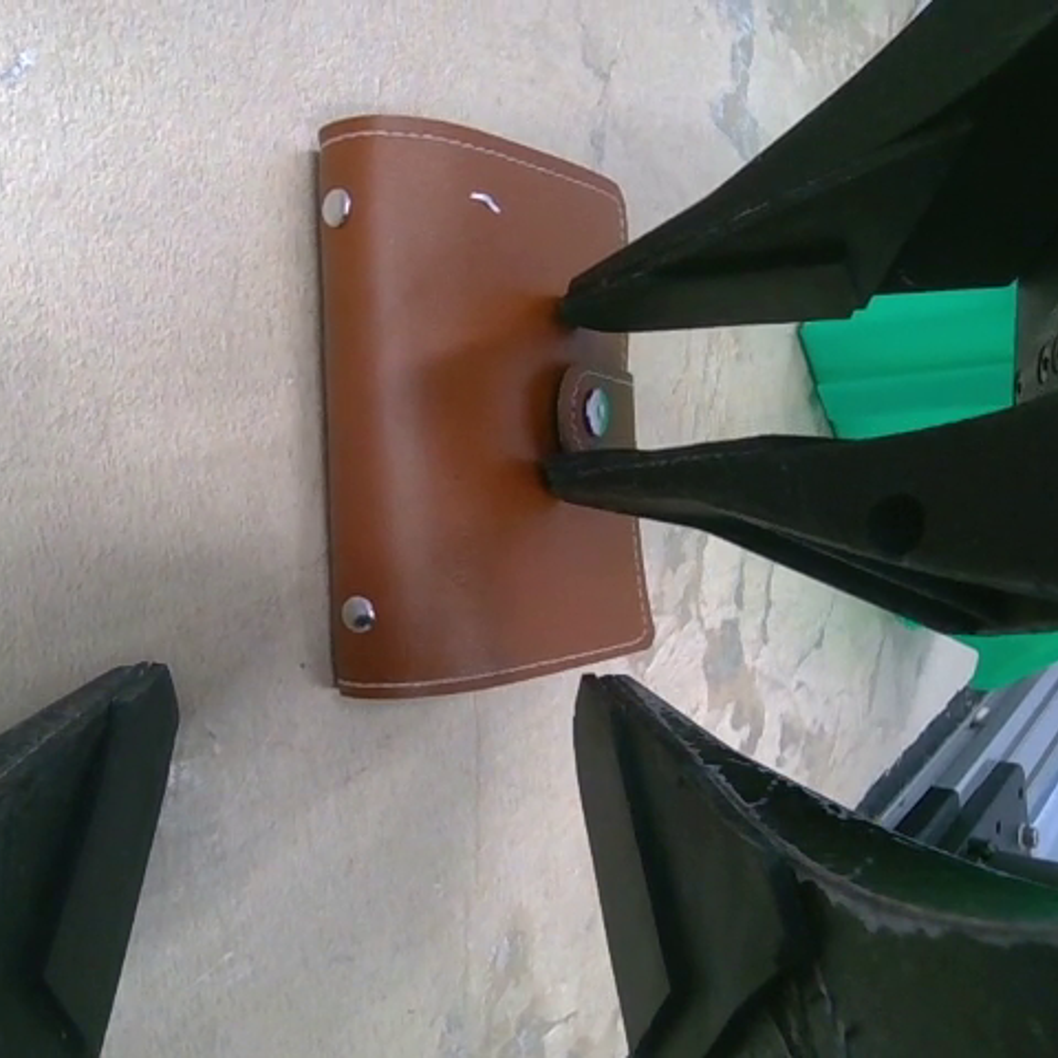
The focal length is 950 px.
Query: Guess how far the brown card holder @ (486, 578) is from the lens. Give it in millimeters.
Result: Roughly 176 mm from the viewpoint.
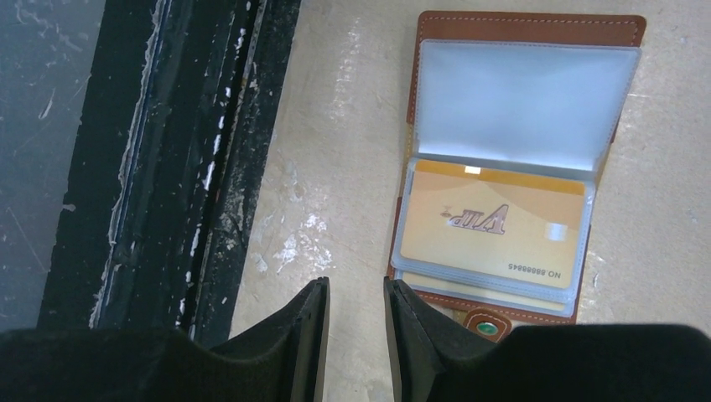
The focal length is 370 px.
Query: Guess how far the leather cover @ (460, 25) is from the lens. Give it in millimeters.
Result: Roughly 177 mm from the viewpoint.
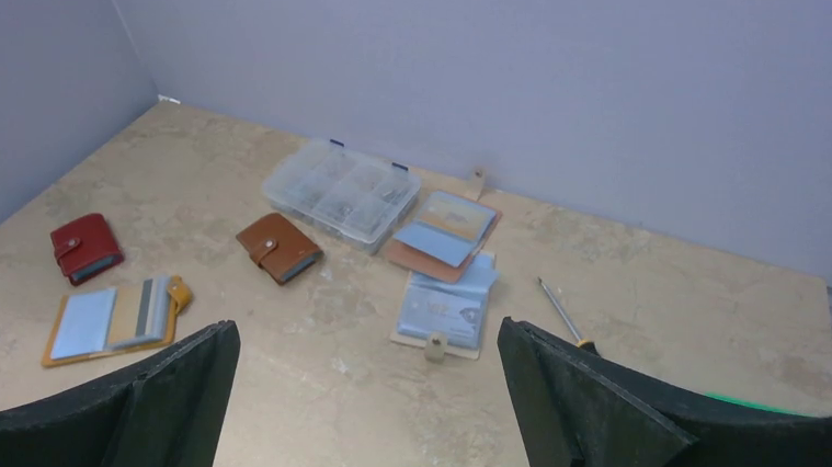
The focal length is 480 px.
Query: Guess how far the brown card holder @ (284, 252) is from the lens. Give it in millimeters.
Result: Roughly 637 mm from the viewpoint.
